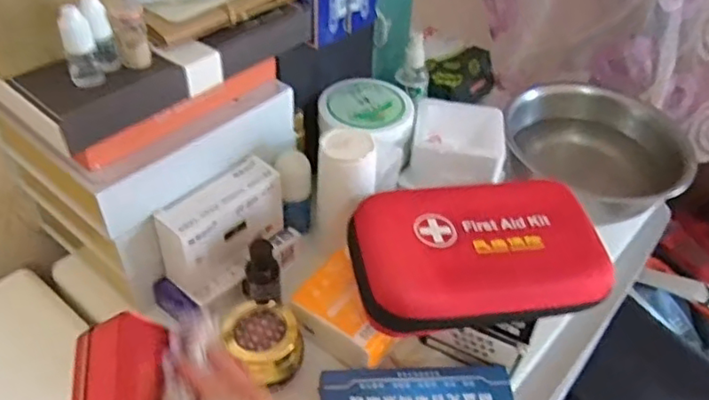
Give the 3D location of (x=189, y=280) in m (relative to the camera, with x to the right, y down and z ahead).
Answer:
(-0.142, 0.070, 0.536)

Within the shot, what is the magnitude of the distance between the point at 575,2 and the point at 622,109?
13.4cm

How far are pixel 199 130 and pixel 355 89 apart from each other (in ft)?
0.59

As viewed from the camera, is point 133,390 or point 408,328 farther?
point 408,328

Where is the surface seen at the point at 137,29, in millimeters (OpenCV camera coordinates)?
(-150, -117, 439)

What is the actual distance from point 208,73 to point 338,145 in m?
0.12

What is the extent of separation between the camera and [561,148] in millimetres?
750

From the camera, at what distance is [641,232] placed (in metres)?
0.74

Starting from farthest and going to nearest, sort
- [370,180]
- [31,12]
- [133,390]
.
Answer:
[370,180]
[31,12]
[133,390]

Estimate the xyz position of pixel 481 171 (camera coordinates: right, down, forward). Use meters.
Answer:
(0.124, -0.027, 0.599)

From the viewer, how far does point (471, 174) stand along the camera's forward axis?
600 millimetres

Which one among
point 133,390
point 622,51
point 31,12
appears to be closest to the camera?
point 133,390

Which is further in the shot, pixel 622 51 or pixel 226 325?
pixel 622 51

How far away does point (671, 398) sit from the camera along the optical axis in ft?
3.33

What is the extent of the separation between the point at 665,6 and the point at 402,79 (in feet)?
0.95

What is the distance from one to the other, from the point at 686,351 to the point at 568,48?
0.57 metres

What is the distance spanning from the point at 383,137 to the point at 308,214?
0.11 meters

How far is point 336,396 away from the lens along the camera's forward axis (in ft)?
1.57

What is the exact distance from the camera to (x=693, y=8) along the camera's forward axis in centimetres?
74.5

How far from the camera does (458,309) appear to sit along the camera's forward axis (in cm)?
45.4

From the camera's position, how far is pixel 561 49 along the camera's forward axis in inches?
28.82

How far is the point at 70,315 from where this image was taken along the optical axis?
0.57m

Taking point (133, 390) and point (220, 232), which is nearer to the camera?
point (133, 390)
